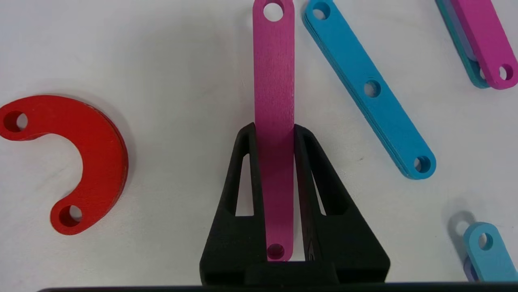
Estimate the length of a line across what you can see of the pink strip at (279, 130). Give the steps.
True size: about 1.7 cm
Edges: (256, 130), (293, 130)
Size in pixels = 293 - 256 = 37 px
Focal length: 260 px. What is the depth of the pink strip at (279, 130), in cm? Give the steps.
Depth = focal length * true size / size in pixels = 260 * 1.7 / 37 = 11.9 cm
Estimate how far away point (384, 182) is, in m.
0.149
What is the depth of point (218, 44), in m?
0.143
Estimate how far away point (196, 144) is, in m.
0.138
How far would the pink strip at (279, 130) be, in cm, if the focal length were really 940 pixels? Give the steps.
Depth = focal length * true size / size in pixels = 940 * 1.7 / 37 = 43.2 cm
